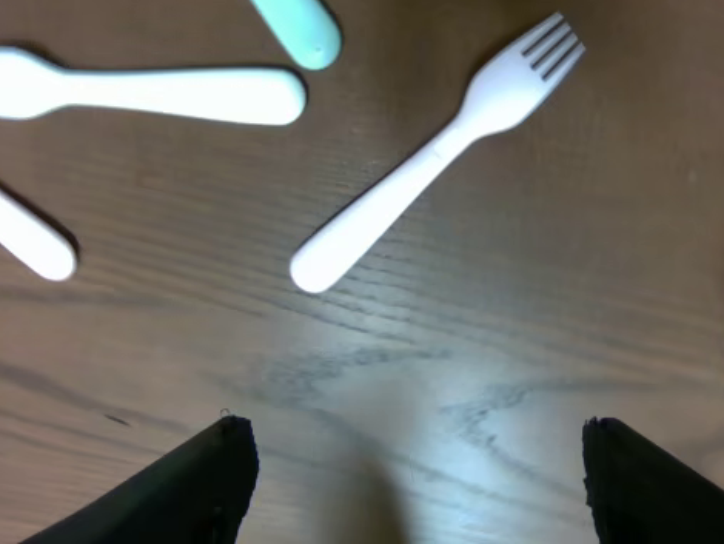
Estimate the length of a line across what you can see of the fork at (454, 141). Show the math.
Physical span ≈ 16.0 cm
Edges: (304, 290), (570, 28)
Apparent span = √((570 − 304)² + (290 − 28)²) = 373 px
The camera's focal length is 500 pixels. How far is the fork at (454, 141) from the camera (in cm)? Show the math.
Distance = focal length × physical span ÷ apparent span = 500 × 16.0 ÷ 373 = 21.4 cm
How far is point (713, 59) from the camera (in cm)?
20.3
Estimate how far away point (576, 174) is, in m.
0.217
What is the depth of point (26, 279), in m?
0.242
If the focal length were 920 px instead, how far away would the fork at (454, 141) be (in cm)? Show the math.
Distance = focal length × physical span ÷ apparent span = 920 × 16.0 ÷ 373 = 39.5 cm
